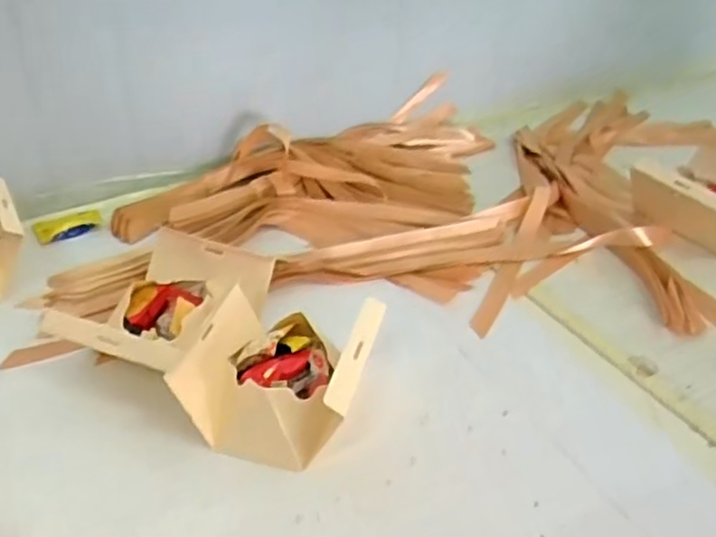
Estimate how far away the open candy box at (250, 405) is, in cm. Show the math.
Edge pixels: (368, 298), (302, 470)
Physical size ≈ 14.5 cm
Size in the image = √((368 − 302)² + (470 − 298)²) = 184 px
Focal length ≈ 700 px
Distance from the camera = focal length × physical size / size in the image = 700 × 14.5 / 184 = 55.2 cm
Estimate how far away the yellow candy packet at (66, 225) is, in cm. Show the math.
Edge pixels: (34, 234), (101, 217)
Physical size ≈ 7.8 cm
Size in the image = √((101 − 34)² + (234 − 217)²) = 69 px
Distance from the camera = focal length × physical size / size in the image = 700 × 7.8 / 69 = 79.1 cm
